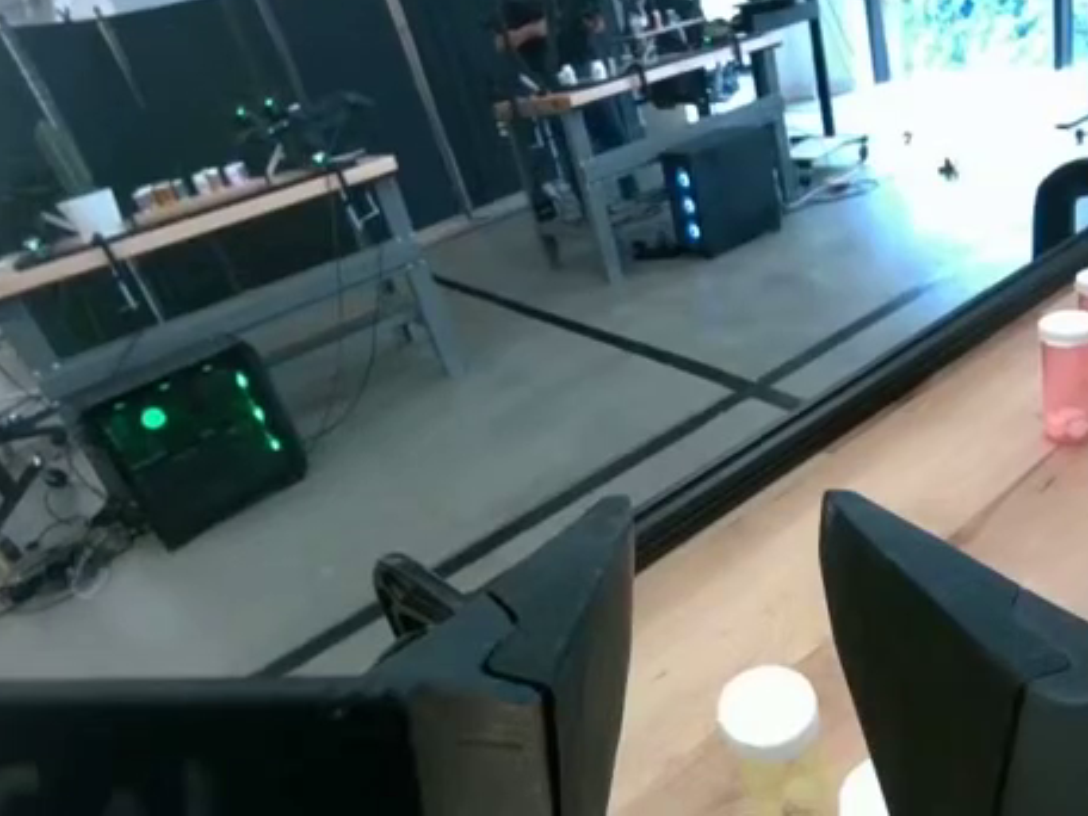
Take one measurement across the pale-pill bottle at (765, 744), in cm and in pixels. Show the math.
Real size ≈ 2.2 cm
Edges: (732, 750), (817, 737)
Size in pixels = √((817 − 732)² + (750 − 737)²) = 86 px
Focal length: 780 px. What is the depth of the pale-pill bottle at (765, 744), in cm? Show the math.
Depth = focal length × real size ÷ size in pixels = 780 × 2.2 ÷ 86 = 20.0 cm
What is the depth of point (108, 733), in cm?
3.6
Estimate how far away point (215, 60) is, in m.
2.977
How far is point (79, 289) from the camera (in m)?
2.175
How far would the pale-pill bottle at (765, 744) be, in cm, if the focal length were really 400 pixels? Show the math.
Depth = focal length × real size ÷ size in pixels = 400 × 2.2 ÷ 86 = 10.2 cm
